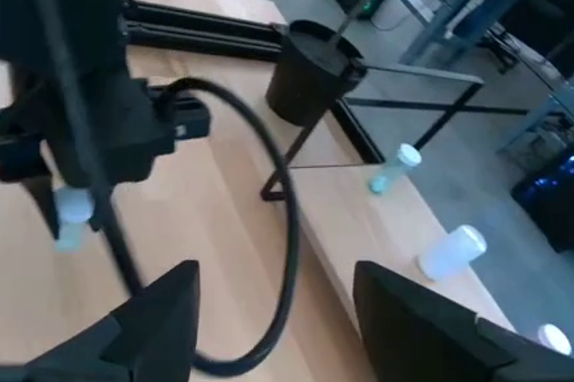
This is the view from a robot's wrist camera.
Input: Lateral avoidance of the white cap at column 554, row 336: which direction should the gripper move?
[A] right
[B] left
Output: [B]
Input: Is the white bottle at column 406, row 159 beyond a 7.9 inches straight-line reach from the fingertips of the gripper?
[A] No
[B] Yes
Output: [B]
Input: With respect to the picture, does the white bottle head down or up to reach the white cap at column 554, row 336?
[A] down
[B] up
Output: [A]
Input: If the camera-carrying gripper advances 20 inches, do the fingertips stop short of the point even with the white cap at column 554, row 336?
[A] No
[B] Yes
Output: [A]
